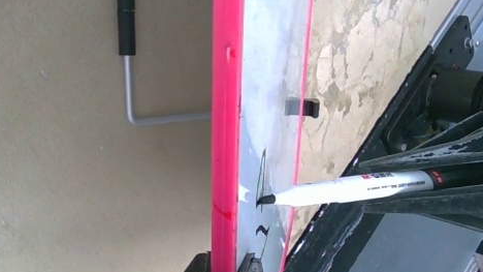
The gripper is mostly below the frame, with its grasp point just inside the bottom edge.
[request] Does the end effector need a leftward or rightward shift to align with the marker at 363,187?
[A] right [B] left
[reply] [A] right
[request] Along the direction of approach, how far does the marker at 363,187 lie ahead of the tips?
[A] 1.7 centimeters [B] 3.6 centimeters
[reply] [B] 3.6 centimeters
